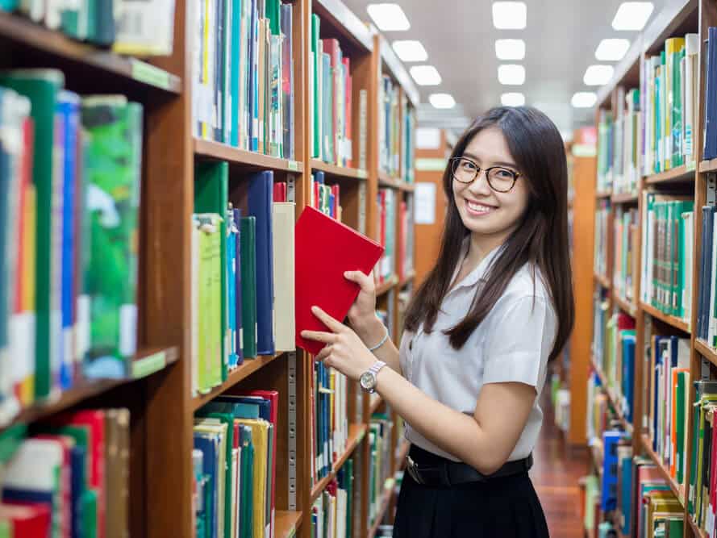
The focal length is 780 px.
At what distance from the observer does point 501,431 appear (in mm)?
1509

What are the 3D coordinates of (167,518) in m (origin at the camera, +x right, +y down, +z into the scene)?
(-0.29, 0.37, 1.16)

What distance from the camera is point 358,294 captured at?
1.77 metres

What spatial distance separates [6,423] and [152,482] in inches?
17.4

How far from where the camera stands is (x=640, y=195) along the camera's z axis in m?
2.82

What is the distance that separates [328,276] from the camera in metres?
1.66

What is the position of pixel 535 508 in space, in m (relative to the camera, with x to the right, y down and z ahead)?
(0.40, 0.54, 1.77)

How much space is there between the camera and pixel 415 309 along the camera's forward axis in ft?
6.14

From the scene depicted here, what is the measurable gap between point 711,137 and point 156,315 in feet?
4.58

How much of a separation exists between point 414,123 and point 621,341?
1741 millimetres

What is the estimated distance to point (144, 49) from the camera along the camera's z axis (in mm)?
942

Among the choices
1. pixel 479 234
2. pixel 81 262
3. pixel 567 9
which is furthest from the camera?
pixel 567 9

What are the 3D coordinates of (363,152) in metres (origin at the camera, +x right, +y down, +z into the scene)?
(0.02, -0.42, 2.80)

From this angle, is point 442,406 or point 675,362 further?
point 675,362

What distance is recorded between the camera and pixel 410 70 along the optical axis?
6.85m

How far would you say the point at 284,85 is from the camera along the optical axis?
1.77 meters

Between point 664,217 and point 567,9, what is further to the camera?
point 567,9

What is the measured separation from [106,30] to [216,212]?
0.44m

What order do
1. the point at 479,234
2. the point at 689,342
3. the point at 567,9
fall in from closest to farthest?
the point at 479,234 → the point at 689,342 → the point at 567,9

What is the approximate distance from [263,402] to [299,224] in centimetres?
38

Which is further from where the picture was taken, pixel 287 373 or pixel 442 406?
pixel 287 373

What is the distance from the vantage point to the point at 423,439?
1734mm

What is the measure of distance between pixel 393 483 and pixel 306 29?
2445mm
